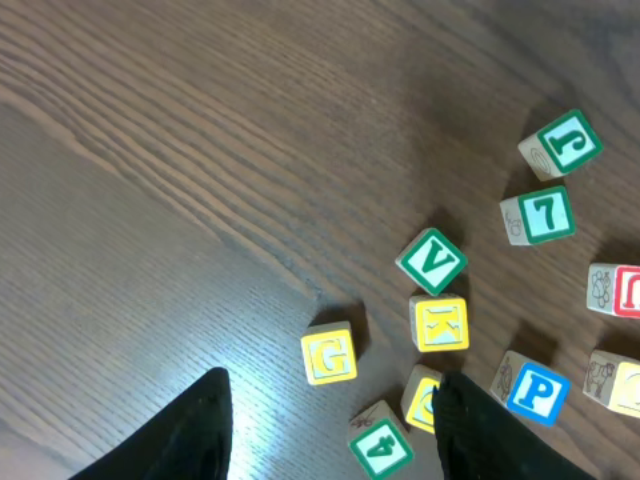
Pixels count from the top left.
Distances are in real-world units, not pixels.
- straight-line distance the spot at 160,227 to the spot at 24,444: 18.1 cm
- the spot at 486,348 camera distance: 28.3 cm
- range to the spot at 619,23: 28.0 cm
- the spot at 160,227 or the spot at 475,407 farther away: The spot at 160,227
- line length the spot at 475,407 to the spot at 494,299: 22.8 cm
